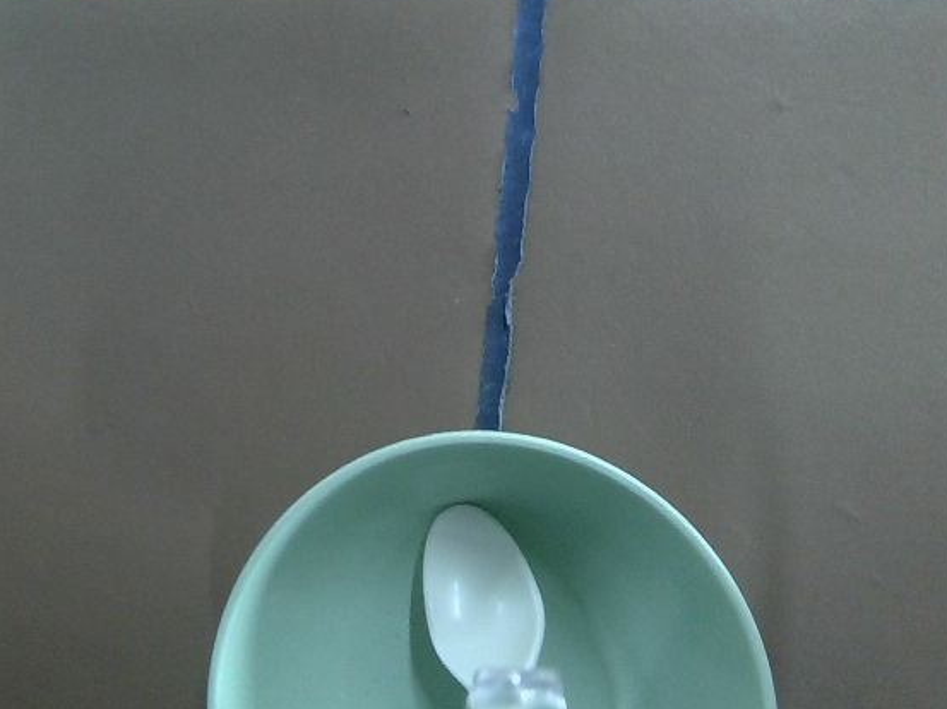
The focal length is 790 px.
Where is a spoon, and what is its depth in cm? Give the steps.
Position in the image: (483, 601)
Endpoints: (446, 510), (504, 666)
Span in pixels = √((504 − 446)² + (666 − 510)²) = 166 px
Real span ≈ 4.5 cm
Depth = focal length × real span ÷ span in pixels = 790 × 4.5 ÷ 166 = 21.4 cm
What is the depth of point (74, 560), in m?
0.266
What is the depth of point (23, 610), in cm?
26.7
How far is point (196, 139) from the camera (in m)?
0.272
